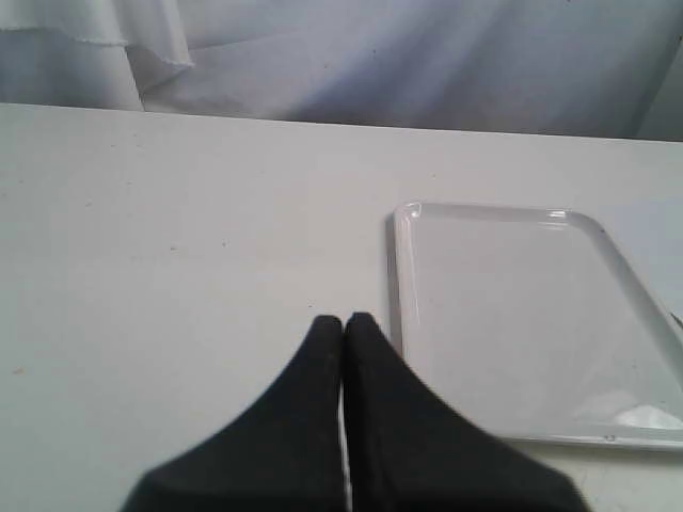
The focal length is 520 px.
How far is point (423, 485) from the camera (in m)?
0.054
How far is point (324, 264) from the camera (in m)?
0.437
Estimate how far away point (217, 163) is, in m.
0.584
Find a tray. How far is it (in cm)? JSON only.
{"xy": [407, 276], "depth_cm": 42.5}
